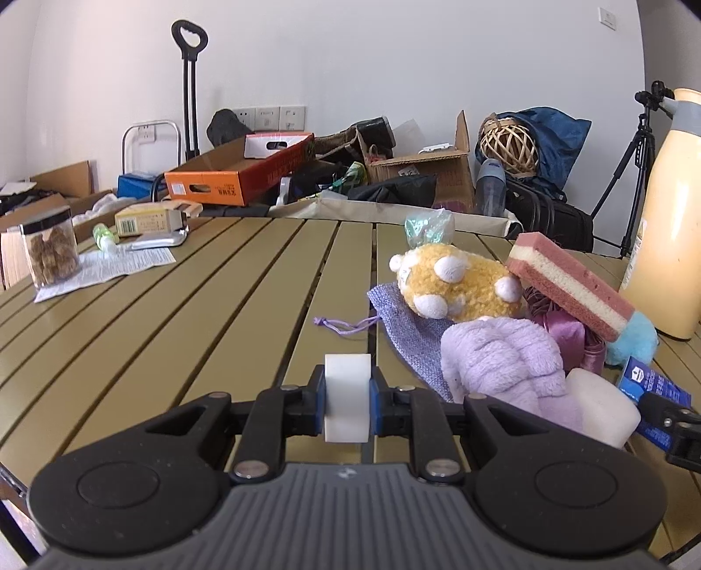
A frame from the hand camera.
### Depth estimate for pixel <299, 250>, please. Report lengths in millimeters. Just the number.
426

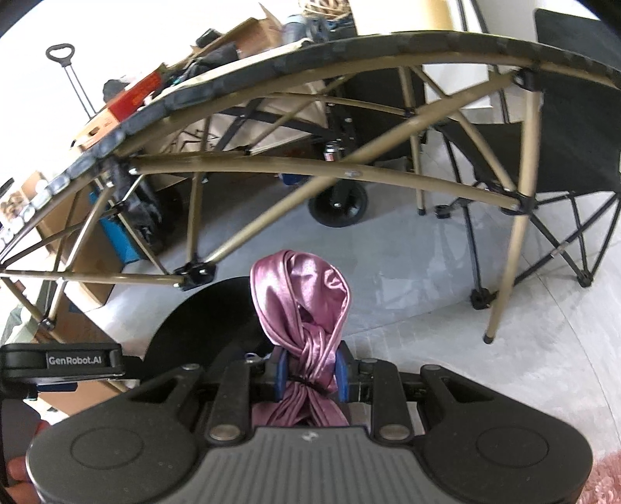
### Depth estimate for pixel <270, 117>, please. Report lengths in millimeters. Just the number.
626

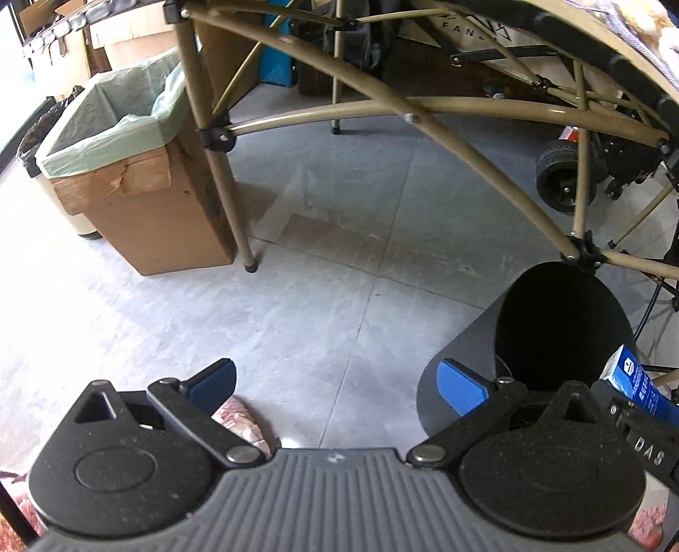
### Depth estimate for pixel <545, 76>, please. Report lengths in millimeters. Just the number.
448

